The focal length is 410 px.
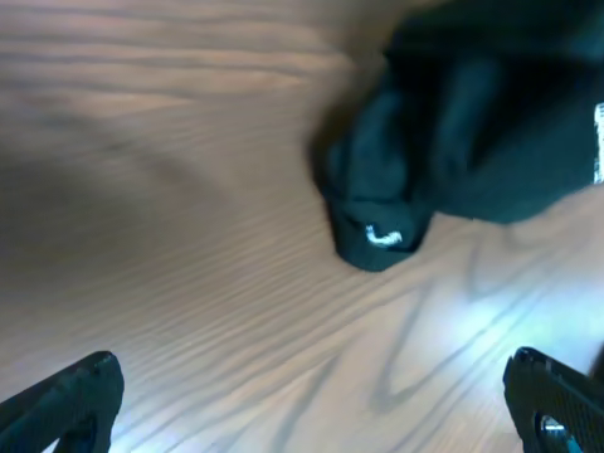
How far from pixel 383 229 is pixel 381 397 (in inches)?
4.47

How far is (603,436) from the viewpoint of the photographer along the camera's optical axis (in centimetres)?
6.3

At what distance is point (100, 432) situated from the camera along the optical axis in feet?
0.29

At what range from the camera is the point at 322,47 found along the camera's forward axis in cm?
33.0

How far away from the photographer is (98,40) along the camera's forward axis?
226 mm

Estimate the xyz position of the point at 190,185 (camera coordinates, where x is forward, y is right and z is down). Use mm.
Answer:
(235, -63, -23)

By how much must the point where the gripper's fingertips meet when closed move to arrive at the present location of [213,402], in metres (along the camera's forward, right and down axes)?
(0.117, -0.048, 0.057)

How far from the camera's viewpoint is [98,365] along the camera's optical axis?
8.7 centimetres

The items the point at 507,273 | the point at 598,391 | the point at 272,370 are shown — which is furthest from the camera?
the point at 507,273

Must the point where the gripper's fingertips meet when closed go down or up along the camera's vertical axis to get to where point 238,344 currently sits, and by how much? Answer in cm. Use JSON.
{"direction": "down", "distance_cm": 3.1}

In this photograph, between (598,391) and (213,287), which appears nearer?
(598,391)

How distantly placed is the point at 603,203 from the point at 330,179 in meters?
0.56

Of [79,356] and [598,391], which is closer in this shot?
[598,391]

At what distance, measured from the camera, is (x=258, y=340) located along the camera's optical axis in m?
0.23

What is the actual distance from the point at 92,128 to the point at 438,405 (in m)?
0.29

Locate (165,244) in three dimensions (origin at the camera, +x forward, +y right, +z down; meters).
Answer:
(0.219, -0.072, 0.010)

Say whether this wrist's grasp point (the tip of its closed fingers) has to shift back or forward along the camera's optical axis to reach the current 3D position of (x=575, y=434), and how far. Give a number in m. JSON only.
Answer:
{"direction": "back", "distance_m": 0.025}

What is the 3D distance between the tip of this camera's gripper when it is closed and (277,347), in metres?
0.15

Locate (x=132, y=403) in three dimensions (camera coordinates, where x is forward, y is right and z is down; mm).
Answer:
(191, -79, 82)

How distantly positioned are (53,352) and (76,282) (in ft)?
0.10

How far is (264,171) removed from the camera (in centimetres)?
26.7

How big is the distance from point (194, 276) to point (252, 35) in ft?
0.58

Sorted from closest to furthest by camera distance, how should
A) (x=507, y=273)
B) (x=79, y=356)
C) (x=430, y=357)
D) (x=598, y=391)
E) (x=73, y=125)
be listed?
(x=598, y=391)
(x=79, y=356)
(x=73, y=125)
(x=430, y=357)
(x=507, y=273)

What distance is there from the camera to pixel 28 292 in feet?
0.59

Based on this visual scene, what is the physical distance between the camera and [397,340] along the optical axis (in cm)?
29.5

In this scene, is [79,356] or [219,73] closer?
[79,356]
